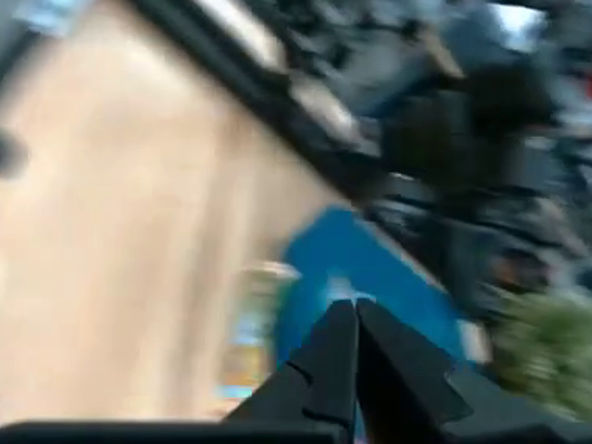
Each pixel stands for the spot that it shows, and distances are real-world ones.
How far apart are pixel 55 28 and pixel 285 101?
9.47 inches

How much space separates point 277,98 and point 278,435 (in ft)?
1.725

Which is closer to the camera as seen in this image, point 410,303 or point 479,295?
point 479,295

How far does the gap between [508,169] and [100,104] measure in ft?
1.005

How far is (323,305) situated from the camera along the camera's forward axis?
0.393m

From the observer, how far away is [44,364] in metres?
0.260

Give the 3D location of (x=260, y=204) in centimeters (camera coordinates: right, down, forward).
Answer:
(-3.3, -1.7, 47.6)

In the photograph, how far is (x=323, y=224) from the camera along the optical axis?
45.2 centimetres

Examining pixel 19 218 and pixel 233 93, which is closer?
pixel 19 218

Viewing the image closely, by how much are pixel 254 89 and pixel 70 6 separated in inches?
7.81

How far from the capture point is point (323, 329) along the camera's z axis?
0.086m

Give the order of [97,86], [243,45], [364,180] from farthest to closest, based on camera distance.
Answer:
[364,180], [243,45], [97,86]

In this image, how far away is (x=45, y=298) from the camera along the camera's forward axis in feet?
0.903

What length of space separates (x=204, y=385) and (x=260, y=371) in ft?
0.134

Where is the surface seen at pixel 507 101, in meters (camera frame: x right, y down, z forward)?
(0.167, -0.095, 0.396)

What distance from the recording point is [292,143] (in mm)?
561

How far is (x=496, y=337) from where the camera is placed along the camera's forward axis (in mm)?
585

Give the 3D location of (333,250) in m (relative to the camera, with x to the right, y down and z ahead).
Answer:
(0.036, 0.028, 0.488)

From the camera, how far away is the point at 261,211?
47.1 centimetres

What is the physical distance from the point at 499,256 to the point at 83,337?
0.307 meters

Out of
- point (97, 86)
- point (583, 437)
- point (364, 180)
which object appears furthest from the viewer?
point (364, 180)

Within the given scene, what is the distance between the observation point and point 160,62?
44.5cm
